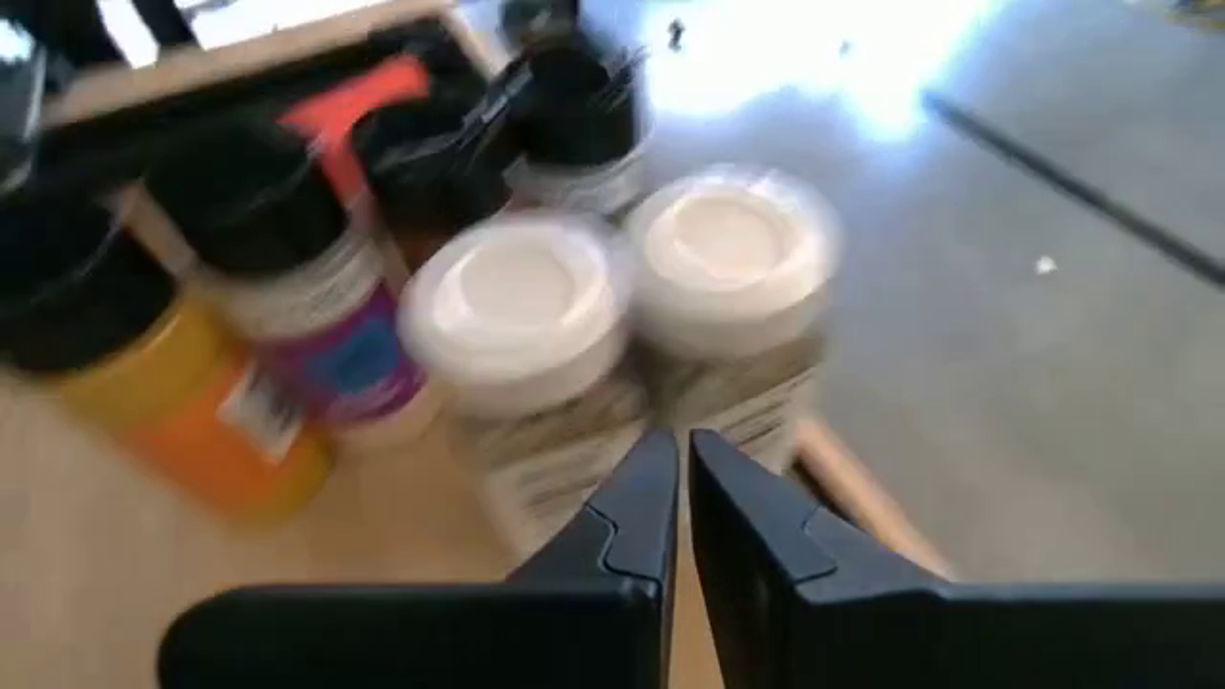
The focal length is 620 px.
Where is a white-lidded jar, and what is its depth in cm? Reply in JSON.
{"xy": [512, 307], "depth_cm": 12.2}
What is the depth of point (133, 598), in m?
0.244
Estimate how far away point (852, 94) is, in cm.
186.5
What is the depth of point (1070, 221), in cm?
147.0
